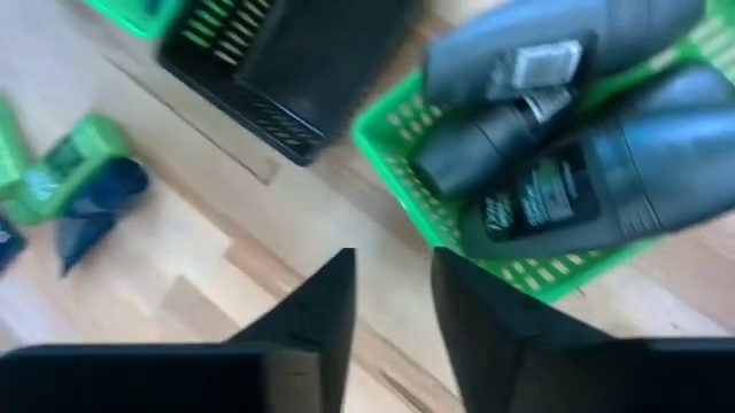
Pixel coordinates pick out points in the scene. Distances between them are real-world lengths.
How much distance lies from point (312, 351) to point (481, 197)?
13.7 cm

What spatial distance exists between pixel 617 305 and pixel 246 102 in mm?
232

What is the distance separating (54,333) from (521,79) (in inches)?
14.39

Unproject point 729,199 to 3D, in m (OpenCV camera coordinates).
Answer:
(0.114, -0.002, 0.115)

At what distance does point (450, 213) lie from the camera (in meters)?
0.190

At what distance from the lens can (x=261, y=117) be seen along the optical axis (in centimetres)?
20.5

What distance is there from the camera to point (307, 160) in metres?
0.179

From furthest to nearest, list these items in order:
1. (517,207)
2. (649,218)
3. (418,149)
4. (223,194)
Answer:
(223,194), (418,149), (517,207), (649,218)

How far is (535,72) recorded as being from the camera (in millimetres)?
142

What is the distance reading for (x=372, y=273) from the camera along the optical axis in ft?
0.752

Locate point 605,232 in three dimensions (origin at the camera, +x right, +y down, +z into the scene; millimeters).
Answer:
(87, 10, 134)

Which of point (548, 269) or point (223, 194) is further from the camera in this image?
point (223, 194)

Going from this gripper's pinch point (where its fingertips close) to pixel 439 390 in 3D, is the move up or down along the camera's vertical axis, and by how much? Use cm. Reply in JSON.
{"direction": "down", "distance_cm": 9.2}

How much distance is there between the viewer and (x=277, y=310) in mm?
69

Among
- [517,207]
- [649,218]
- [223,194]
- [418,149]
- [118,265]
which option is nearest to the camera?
[649,218]

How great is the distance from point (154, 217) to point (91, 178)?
0.046 metres

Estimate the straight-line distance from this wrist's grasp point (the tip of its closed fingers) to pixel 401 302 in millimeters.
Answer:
124

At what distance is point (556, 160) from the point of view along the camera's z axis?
0.145m

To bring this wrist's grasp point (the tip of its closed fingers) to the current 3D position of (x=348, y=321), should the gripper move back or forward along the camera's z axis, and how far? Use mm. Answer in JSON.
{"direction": "back", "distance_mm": 24}

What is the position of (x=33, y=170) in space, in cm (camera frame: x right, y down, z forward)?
(-23.1, -2.4, 25.8)

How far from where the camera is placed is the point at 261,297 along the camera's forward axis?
9.70 inches

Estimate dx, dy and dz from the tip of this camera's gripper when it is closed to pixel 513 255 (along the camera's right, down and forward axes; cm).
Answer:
(5.4, 0.4, 5.3)

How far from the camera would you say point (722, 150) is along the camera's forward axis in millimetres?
116

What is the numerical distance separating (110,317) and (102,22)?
0.220 m

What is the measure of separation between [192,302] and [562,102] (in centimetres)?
25.5

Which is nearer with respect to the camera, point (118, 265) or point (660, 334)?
point (660, 334)

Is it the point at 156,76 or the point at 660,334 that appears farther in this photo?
the point at 156,76
